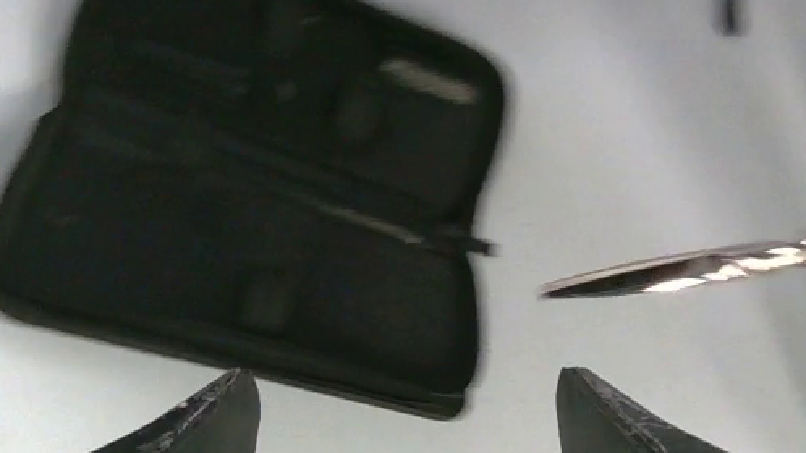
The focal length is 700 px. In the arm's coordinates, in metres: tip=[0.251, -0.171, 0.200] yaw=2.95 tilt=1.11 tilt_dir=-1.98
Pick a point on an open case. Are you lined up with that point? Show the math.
Open case: at (240, 217)
Going straight down, the gripper lands at: (245, 415)
Offset right in the image ≈ -0.008 m
Offset up in the image ≈ 0.090 m
Image right, in the arm's axes = (cos(yaw), sin(yaw)) = (cos(2.95), sin(2.95)) = (-0.982, 0.190)
Image up, in the arm's axes = (-sin(yaw), cos(yaw)) = (-0.190, -0.982)
Move = offset right · image right + offset up · image up = -0.008 · (-0.982, 0.190) + 0.090 · (-0.190, -0.982) = (-0.009, -0.090) m
Target = tip + move = (0.251, -0.171) + (-0.009, -0.090) = (0.242, -0.261) m
Distance to move = √((-0.009)² + (-0.090)²) = 0.090 m
Lined up (within 0.02 m)? 0.090 ≥ 0.02, so no
